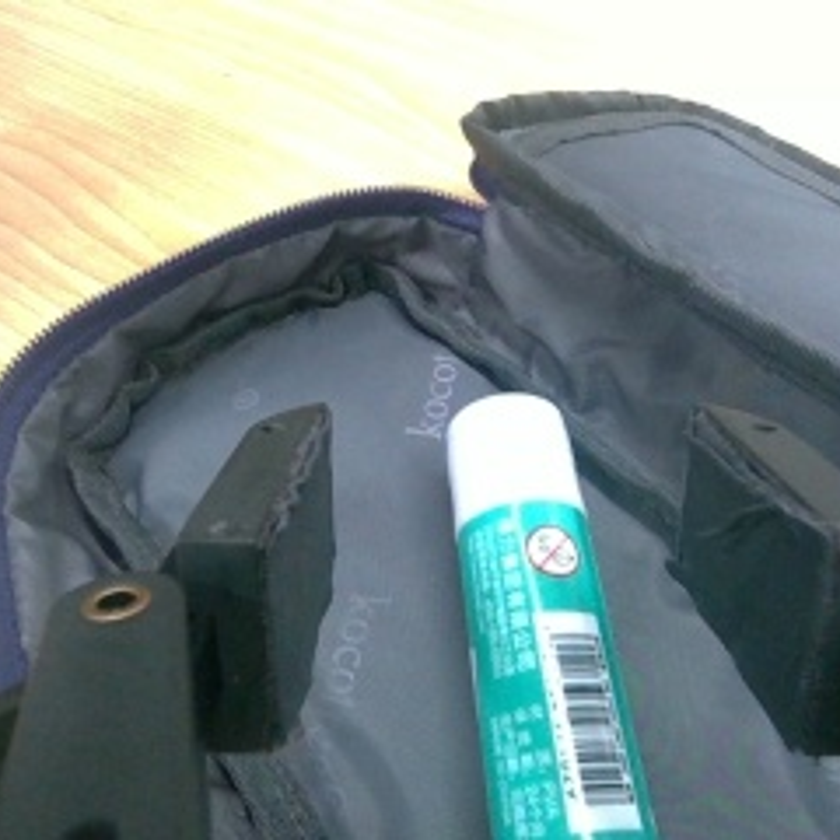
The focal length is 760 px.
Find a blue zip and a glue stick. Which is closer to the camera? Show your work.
Blue zip: at (82, 327), depth ~ 16.4 cm
Glue stick: at (565, 778), depth ~ 11.0 cm
Depths: 11.0 < 16.4
Closer: glue stick
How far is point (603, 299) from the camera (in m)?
0.171
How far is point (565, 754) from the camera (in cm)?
11.2
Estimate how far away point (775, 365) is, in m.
0.141
